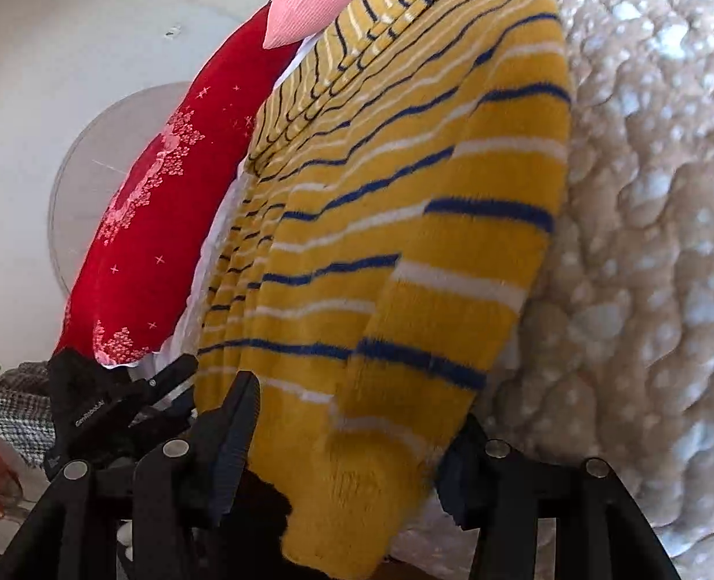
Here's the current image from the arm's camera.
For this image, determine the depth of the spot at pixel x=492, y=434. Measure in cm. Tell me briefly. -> Close to 9.0cm.
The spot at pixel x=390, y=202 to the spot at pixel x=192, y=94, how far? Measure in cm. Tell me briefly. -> They're about 81.7cm apart.
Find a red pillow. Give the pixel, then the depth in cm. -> x=165, y=198, 63.8cm
